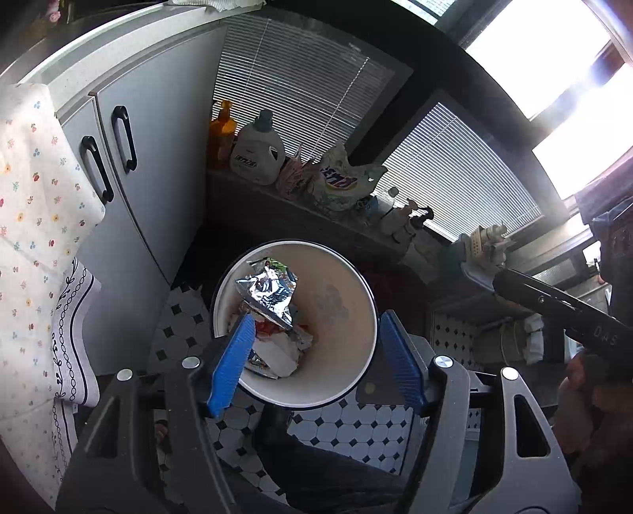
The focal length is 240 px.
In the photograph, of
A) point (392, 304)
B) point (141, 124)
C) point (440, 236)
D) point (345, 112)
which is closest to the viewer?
point (141, 124)

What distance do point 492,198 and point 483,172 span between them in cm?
14.0

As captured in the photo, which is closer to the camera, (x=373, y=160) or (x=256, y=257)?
(x=256, y=257)

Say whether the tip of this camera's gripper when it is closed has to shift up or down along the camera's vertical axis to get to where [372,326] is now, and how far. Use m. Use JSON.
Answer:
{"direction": "down", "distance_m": 0.077}

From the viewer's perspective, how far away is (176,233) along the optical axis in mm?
656

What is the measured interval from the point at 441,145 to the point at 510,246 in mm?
597

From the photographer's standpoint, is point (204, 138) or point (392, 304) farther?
point (392, 304)

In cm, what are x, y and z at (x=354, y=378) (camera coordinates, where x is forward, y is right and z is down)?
(31.2, 5.4, 17.8)

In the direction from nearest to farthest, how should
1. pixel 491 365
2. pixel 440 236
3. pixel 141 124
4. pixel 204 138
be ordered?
pixel 141 124 < pixel 204 138 < pixel 440 236 < pixel 491 365

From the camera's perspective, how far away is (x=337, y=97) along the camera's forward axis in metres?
0.565

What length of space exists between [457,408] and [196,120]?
0.613 meters

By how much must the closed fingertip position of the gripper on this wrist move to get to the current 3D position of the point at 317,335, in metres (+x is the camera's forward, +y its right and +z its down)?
(0.369, 0.004, 0.141)

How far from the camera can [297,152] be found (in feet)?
2.286

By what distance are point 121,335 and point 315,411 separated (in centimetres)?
81.5

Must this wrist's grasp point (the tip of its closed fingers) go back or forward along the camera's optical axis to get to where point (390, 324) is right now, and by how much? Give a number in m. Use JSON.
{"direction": "back", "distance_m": 0.030}

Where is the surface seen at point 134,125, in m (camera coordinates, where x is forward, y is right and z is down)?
(0.242, -0.264, -0.185)

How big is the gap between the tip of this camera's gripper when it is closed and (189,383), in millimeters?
80

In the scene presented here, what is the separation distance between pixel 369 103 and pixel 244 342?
26.21 inches

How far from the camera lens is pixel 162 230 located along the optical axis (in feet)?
1.744

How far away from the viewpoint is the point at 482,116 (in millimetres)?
476

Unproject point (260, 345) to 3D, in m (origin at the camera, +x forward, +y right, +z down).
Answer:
(0.465, -0.114, 0.190)

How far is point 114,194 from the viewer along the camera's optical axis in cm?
27.0

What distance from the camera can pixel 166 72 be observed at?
0.238 metres

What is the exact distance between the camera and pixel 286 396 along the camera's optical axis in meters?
0.305

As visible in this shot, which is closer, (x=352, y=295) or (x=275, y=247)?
(x=275, y=247)

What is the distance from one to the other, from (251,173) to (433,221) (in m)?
0.721

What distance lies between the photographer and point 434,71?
1.386ft
